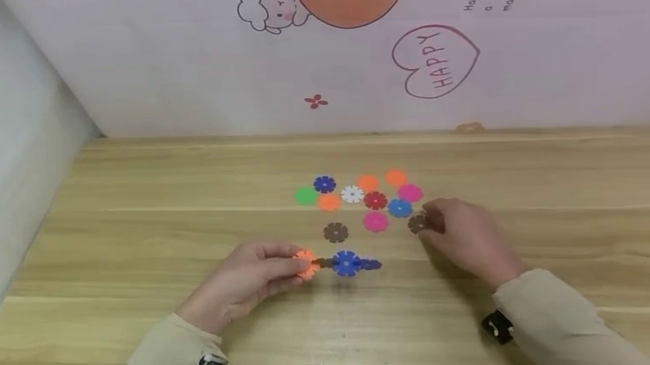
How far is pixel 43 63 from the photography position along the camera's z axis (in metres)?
0.532

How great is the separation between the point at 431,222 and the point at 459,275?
0.084 meters

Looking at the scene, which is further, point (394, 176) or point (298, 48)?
point (394, 176)

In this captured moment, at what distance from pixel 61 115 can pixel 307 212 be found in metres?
0.415

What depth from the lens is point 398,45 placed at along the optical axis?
0.523m

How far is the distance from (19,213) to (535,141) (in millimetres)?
761

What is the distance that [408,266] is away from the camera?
1.771 feet

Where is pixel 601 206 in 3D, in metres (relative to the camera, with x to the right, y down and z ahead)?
(0.384, 0.035, 0.621)

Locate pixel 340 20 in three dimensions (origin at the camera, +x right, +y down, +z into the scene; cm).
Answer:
(1.9, -21.8, 48.3)

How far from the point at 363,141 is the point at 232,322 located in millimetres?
373

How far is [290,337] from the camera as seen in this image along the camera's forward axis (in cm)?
48.2

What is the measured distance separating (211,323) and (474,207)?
313 mm

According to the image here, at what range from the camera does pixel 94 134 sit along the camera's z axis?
0.695 meters

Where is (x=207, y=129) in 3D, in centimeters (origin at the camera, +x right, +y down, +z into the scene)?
(-20.0, -10.0, 67.6)

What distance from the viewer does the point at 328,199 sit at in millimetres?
599

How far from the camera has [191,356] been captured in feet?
1.241

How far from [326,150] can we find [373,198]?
0.119m

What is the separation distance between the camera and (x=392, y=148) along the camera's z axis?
66.2 cm

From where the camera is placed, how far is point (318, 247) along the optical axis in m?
0.555

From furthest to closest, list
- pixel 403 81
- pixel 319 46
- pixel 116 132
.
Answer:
pixel 116 132 > pixel 403 81 > pixel 319 46

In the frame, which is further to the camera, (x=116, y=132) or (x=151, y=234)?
(x=116, y=132)

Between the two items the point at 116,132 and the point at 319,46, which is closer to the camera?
the point at 319,46

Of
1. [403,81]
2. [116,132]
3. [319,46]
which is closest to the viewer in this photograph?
[319,46]
